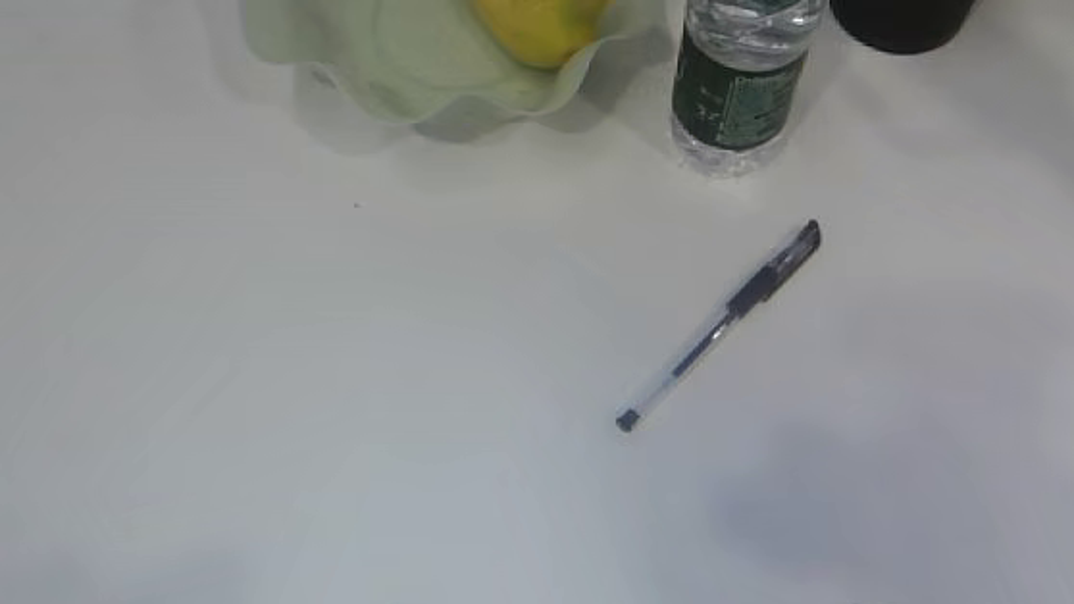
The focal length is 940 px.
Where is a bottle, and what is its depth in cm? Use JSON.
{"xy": [741, 47], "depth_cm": 41.4}
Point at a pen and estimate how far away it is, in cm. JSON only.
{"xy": [780, 268], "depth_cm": 47.4}
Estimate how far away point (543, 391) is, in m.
0.450
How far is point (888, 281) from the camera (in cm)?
48.2
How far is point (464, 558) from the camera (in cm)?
41.9
